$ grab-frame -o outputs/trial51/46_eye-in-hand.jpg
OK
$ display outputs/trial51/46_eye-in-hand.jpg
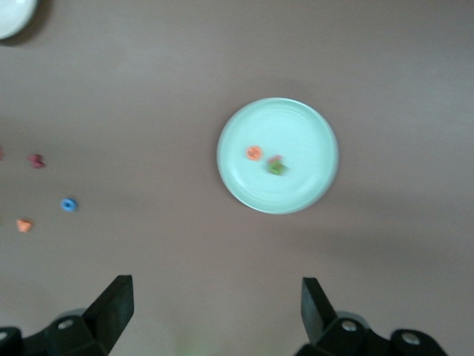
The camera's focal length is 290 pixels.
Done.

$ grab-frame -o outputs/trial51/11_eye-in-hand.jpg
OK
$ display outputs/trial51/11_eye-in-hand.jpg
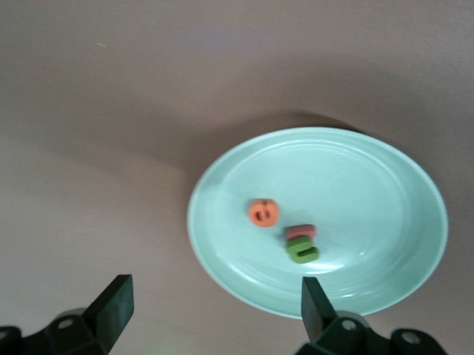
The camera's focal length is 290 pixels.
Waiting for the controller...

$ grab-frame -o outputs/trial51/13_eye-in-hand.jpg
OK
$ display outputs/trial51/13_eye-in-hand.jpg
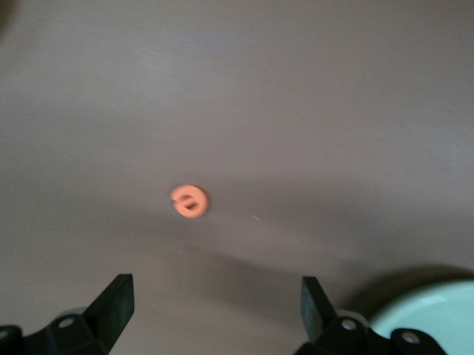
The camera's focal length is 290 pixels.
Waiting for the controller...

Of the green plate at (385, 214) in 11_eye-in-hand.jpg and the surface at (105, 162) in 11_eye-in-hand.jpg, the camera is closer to the green plate at (385, 214) in 11_eye-in-hand.jpg.
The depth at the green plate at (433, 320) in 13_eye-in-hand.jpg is 0.226 m.
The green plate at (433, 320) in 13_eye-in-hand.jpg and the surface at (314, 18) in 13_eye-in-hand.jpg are 0.252 m apart.
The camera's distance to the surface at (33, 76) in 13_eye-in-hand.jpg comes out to 0.228 m.
